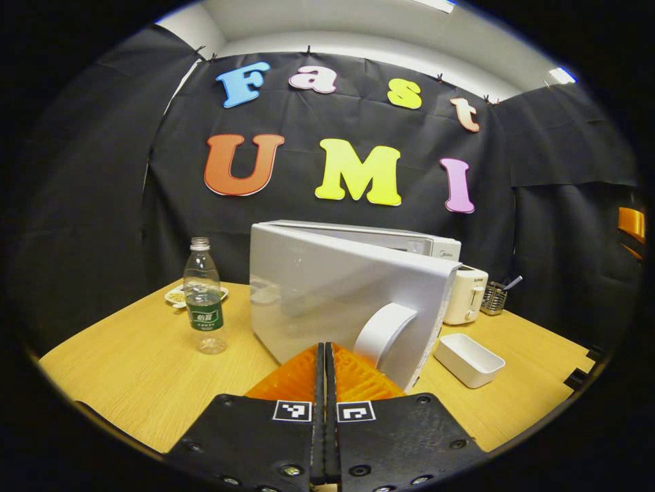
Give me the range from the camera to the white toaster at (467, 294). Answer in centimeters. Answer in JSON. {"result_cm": 43.8}
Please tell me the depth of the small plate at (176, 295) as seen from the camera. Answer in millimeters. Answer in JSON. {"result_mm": 467}
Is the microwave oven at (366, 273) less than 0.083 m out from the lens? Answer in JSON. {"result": false}
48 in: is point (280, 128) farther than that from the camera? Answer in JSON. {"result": false}
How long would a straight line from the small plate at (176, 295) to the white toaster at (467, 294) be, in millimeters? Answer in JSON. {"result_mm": 740}
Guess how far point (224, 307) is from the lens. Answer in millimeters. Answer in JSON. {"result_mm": 479}
